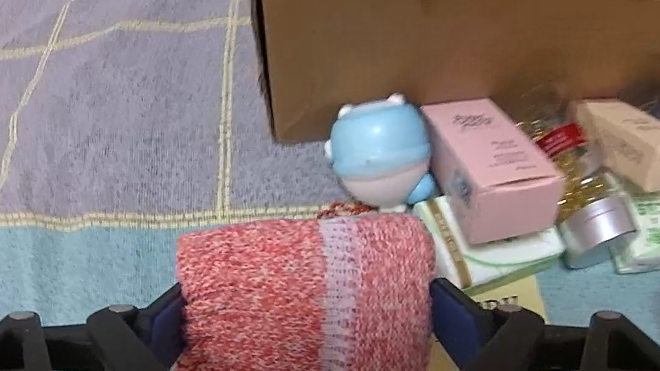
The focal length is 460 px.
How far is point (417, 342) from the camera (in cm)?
13.2
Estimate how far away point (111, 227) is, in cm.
21.3
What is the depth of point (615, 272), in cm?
20.0
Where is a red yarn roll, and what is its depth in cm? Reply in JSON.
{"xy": [304, 310], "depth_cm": 12.7}
